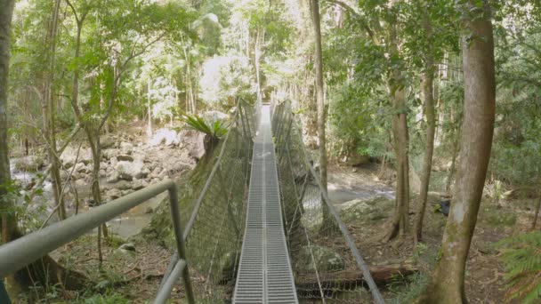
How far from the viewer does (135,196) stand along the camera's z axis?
688 mm

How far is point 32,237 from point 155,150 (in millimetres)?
14391

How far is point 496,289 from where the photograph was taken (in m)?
2.81

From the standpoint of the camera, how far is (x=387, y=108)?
151 inches

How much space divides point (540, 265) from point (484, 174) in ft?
1.93

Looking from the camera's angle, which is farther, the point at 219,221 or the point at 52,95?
the point at 52,95

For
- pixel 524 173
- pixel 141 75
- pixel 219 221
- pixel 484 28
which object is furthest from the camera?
pixel 141 75

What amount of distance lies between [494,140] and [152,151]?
1126 cm

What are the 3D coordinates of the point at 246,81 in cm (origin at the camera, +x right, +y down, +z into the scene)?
(-99, -297, 1579)

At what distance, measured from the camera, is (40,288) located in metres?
2.61

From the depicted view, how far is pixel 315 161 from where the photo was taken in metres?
11.8

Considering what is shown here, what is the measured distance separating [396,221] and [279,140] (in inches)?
121

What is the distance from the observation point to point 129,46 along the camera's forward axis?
5.07 meters

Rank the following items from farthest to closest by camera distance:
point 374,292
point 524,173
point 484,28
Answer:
point 524,173, point 484,28, point 374,292

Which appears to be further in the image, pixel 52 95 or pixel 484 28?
pixel 52 95

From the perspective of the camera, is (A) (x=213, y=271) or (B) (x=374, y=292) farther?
(A) (x=213, y=271)

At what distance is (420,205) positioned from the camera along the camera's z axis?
3.86 meters

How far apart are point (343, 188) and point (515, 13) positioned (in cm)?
727

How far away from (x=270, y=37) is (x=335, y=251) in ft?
50.5

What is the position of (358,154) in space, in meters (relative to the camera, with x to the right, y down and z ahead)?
(2.99, 0.08, 12.82)

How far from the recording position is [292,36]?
11453 mm

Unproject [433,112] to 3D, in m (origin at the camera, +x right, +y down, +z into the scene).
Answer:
(1.60, -0.39, 3.68)

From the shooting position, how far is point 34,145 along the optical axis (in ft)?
26.4
